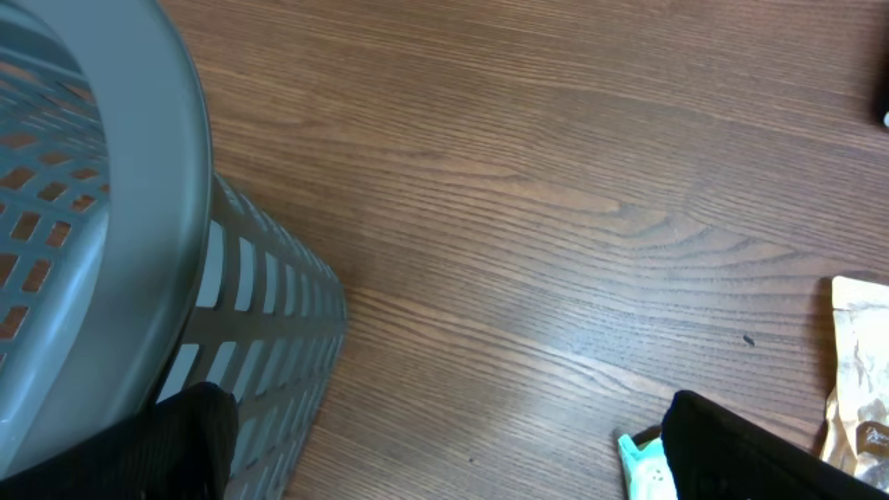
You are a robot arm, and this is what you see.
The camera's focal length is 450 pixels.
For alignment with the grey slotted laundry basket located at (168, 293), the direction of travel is left.
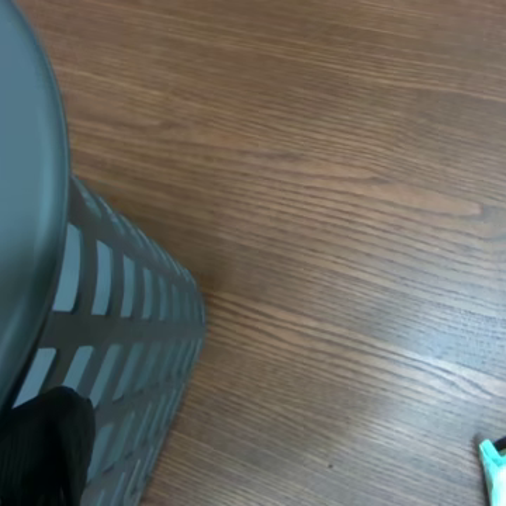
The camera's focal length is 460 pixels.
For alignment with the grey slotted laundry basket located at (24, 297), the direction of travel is left.
